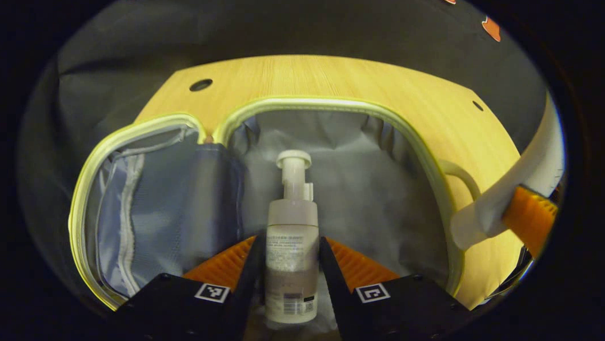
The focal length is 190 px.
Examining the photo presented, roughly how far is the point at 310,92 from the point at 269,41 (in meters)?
0.179

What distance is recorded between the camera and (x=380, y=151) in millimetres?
215

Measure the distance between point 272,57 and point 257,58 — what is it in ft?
0.132

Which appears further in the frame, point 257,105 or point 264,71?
point 264,71

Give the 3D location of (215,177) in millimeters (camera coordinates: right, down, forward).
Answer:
(-74, 7, 141)

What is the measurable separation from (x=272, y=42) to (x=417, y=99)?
1.146ft

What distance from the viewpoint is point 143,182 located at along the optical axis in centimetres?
15.5

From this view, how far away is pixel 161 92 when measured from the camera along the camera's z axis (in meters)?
0.297

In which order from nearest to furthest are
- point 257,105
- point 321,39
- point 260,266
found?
point 260,266 → point 257,105 → point 321,39

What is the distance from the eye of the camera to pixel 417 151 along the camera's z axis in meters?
0.163

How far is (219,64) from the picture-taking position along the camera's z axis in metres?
0.351

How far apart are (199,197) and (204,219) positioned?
0.022 m

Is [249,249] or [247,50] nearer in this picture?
[249,249]

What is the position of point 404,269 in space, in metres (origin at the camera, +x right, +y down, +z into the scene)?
(0.111, 0.120, 0.143)

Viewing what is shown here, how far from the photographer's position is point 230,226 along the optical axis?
138mm

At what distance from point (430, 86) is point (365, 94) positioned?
26.3 centimetres

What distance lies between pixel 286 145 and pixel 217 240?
148 mm

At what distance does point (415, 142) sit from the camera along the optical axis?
165 millimetres

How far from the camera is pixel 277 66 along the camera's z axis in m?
0.345

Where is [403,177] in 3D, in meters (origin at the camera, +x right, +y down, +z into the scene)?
(0.119, 0.010, 0.189)

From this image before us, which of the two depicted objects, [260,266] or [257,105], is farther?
[257,105]

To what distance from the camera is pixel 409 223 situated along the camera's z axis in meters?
0.163

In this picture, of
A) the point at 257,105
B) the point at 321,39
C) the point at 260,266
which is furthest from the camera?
the point at 321,39
